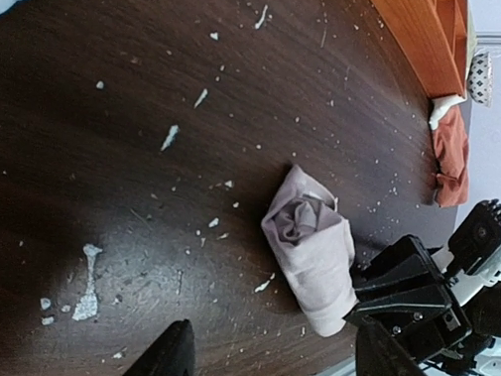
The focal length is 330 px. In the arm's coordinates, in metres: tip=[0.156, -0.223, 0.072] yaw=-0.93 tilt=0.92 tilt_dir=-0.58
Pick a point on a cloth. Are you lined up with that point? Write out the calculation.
Cloth: at (310, 237)
Spot straight below the gripper: (162, 273)
Offset right in the picture ~ 0.071 m
Offset up in the picture ~ 0.003 m
Picture right, in the arm's axes = (cos(yaw), sin(yaw)) = (cos(-0.93), sin(-0.93)) = (0.598, -0.802)
Picture up, in the arm's axes = (-sin(yaw), cos(yaw)) = (0.802, 0.598)
Move = offset right * picture right + offset up * picture up = 0.071 * (0.598, -0.802) + 0.003 * (0.802, 0.598) = (0.045, -0.055) m
Goal = tip + move = (0.156, -0.223) + (0.045, -0.055) = (0.201, -0.278) m
Distance to move = sqrt(0.045**2 + (-0.055)**2) = 0.071 m
Lined up (within 0.02 m)? 0.071 >= 0.02, so no
